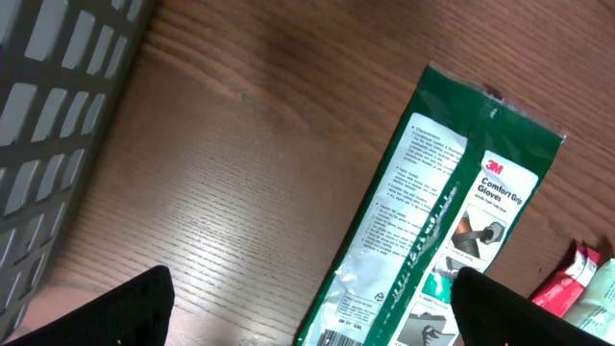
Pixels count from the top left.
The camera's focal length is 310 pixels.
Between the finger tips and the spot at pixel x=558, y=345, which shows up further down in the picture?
In the picture, the spot at pixel x=558, y=345 appears further down.
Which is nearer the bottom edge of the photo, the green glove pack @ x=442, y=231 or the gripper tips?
The gripper tips are closer to the bottom edge than the green glove pack @ x=442, y=231.
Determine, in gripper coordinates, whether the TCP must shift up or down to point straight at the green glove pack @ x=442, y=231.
The gripper should go down.
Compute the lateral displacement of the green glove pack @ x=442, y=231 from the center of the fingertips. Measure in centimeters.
About 11.0 centimeters to the right, I think.
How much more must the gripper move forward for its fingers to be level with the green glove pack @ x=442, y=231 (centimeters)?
It's 14.0 centimeters.
